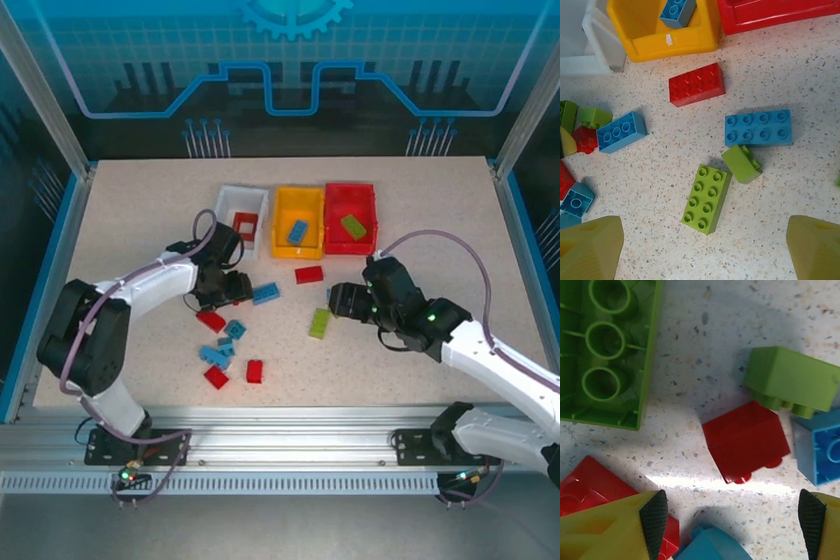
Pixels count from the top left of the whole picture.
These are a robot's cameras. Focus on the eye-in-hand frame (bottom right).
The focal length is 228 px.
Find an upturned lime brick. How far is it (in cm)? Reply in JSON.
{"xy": [602, 350], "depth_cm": 8.8}
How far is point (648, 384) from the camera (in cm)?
9.7
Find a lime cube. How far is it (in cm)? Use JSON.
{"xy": [794, 380], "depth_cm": 8.9}
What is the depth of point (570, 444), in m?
0.108
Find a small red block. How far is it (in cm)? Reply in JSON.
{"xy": [746, 441], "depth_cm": 9.2}
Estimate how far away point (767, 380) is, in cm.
8.8
